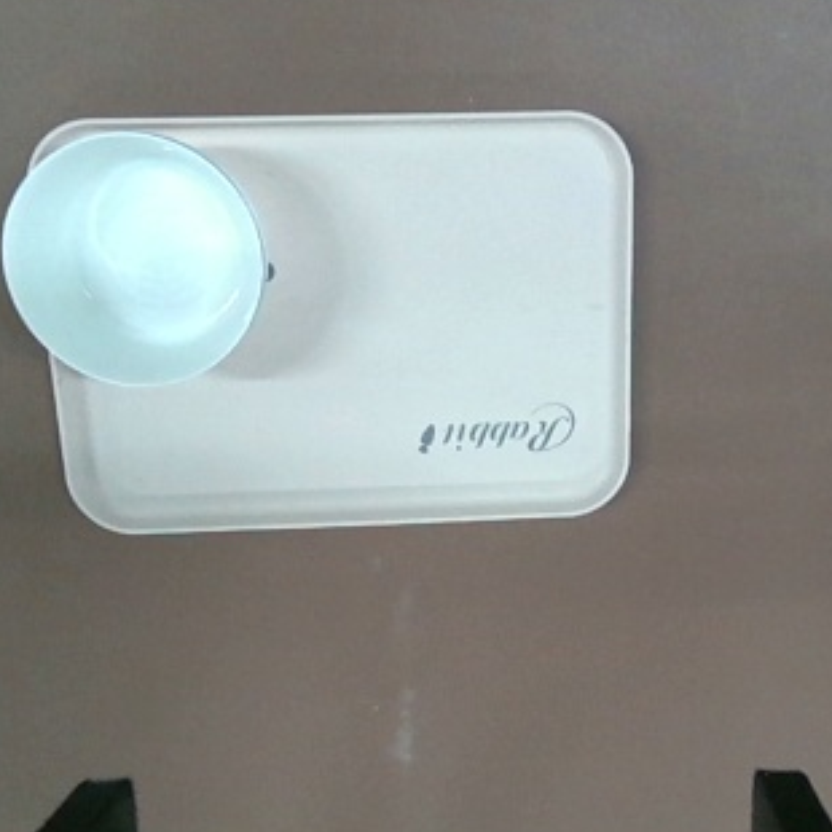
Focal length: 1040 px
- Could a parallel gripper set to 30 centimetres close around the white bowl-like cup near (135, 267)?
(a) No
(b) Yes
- (b) Yes
